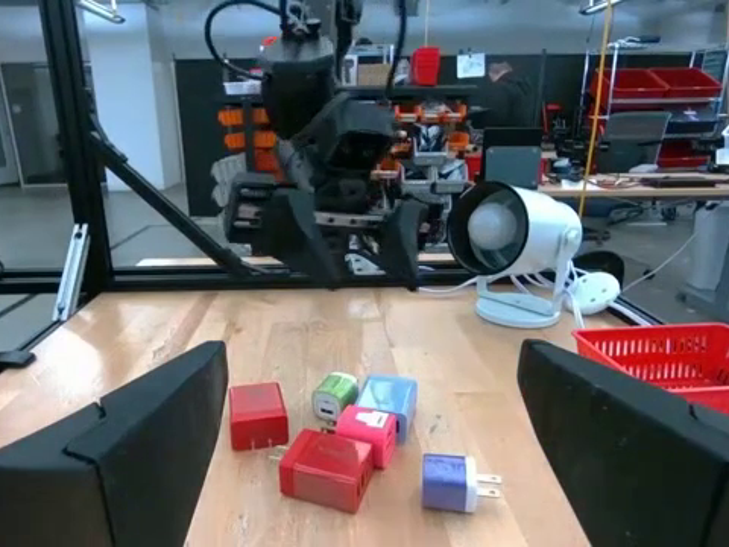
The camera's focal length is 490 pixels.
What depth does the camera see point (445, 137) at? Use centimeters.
224 cm.

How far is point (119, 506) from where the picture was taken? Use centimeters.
6 cm.

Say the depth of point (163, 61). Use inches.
185 in.

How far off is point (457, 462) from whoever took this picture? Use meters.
0.33 m.

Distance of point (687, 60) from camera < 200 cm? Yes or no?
No.

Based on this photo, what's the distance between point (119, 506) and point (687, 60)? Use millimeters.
5986 mm.

